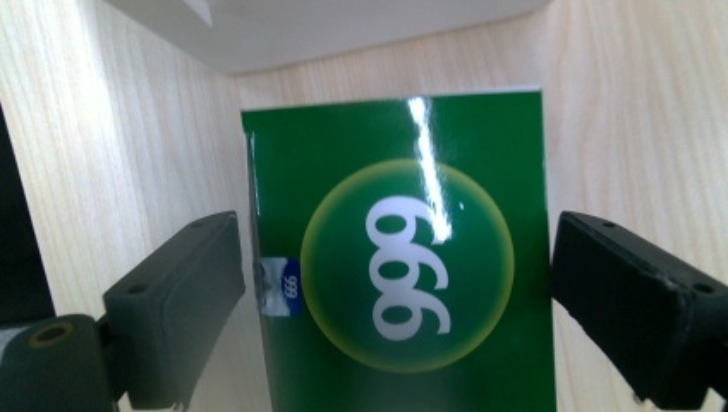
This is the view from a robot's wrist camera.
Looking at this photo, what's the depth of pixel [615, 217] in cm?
About 17 cm
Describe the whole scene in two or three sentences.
A glossy green box with a ringed circle and pale digits on its front lies on a light wood-grain surface, between two black gripper fingers. Part of a white or pale grey object is visible at the top, and there is a dark area at the left edge.
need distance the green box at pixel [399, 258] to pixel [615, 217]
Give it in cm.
About 13 cm
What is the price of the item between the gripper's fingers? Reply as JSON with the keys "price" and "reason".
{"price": null, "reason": "The photo doesn't show what it costs, so I can't tell."}
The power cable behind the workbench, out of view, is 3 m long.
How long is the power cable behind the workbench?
3 m
